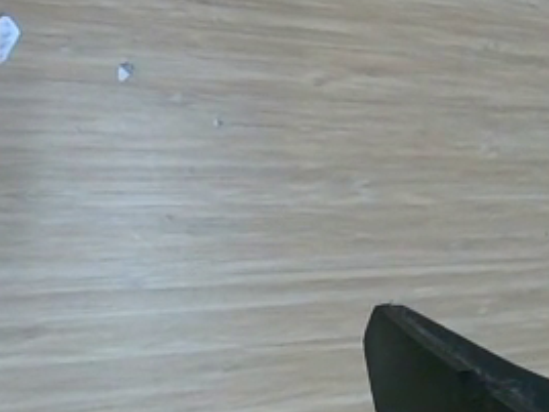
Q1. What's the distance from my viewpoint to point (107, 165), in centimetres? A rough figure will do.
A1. 30 cm

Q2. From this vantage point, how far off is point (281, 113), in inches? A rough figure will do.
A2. 13 in

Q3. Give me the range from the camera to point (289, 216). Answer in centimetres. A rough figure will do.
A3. 35 cm

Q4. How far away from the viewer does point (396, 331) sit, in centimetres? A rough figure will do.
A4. 14 cm

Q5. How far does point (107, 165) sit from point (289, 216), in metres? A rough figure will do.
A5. 0.09 m

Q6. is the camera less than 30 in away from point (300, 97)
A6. yes

